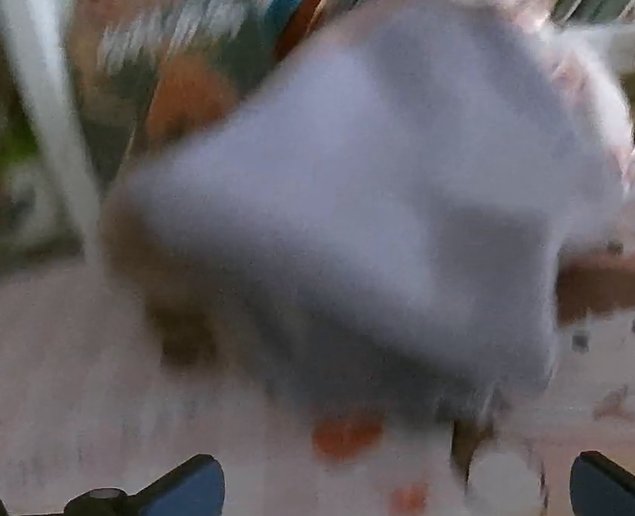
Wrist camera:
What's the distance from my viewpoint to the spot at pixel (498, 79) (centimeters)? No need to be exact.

33 cm.

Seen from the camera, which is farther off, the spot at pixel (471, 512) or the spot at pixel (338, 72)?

The spot at pixel (338, 72).

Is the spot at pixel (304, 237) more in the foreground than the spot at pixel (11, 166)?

Yes.

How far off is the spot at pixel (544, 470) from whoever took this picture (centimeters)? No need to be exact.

22 cm.

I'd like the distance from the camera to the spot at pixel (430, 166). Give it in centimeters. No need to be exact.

30 cm.

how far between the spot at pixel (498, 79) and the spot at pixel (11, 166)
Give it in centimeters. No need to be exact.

49 cm.

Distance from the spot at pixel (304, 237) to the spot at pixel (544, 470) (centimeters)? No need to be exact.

14 cm.

